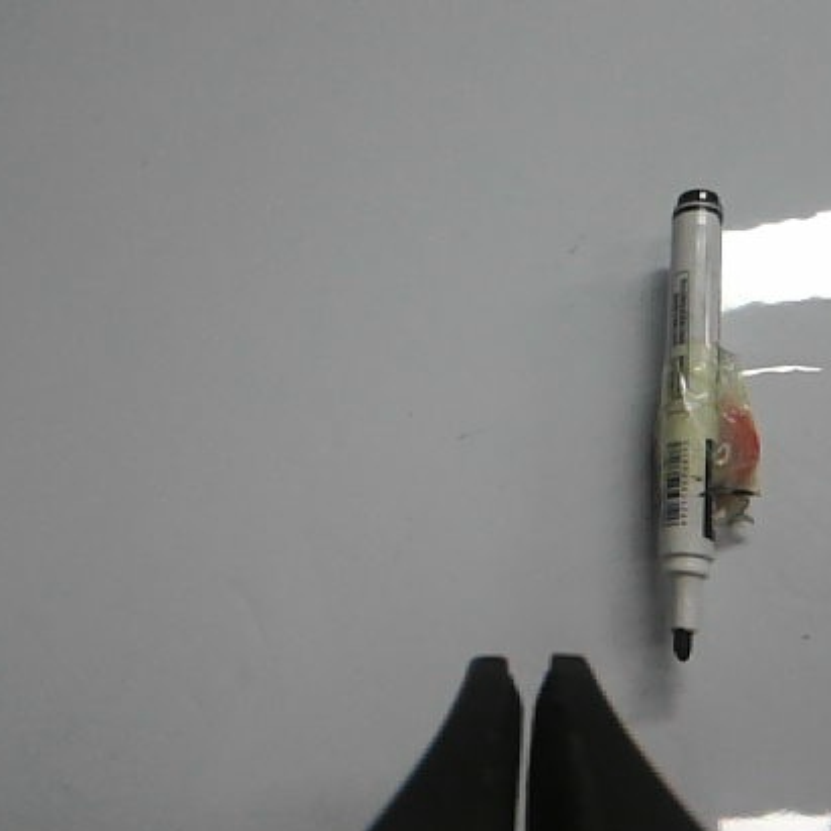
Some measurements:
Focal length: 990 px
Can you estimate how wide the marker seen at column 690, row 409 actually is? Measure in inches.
0.6

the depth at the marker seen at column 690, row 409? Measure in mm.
274

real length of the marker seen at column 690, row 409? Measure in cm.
13.6

